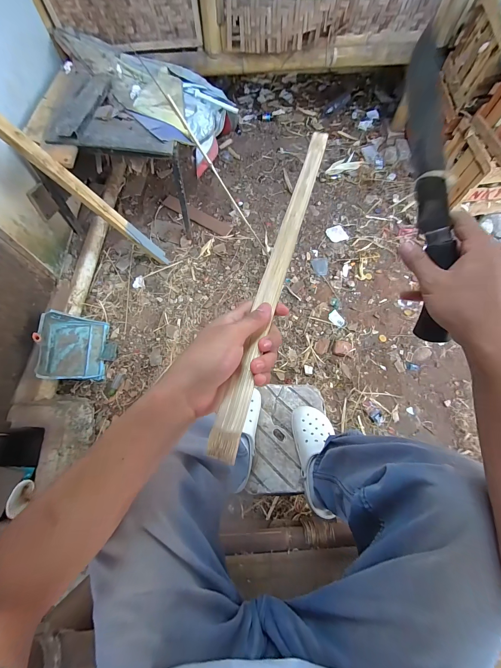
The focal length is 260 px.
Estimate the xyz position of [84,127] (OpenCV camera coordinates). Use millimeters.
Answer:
(-675, -835, 1056)

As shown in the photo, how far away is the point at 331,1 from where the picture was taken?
4.152 feet

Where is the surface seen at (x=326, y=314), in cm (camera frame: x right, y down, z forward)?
(38.7, -10.0, 132.9)

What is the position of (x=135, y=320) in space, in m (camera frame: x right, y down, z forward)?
(-0.576, -0.068, 1.311)

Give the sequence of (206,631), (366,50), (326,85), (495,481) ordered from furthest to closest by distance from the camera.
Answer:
1. (326,85)
2. (366,50)
3. (206,631)
4. (495,481)

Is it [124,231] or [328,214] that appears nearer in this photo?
[124,231]

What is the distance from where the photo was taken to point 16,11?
1103 mm

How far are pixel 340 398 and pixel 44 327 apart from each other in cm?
133.1

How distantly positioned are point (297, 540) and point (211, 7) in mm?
2342

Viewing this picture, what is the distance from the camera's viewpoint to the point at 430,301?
25.2 centimetres

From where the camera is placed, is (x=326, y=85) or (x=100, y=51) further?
(x=326, y=85)

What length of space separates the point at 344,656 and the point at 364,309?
1277mm

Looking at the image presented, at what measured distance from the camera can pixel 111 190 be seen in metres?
1.541

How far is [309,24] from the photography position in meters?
1.314

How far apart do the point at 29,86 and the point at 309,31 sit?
137.9 centimetres

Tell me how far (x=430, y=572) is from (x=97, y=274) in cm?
159.0

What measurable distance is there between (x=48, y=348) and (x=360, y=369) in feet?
4.584

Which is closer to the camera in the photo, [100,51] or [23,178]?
[23,178]

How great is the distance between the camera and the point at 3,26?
3.452ft

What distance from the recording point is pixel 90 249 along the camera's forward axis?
4.592 ft

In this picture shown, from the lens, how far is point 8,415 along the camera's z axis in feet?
3.284

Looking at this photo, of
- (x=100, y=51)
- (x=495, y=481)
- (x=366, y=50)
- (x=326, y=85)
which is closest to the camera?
(x=495, y=481)

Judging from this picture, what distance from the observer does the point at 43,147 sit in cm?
97.7
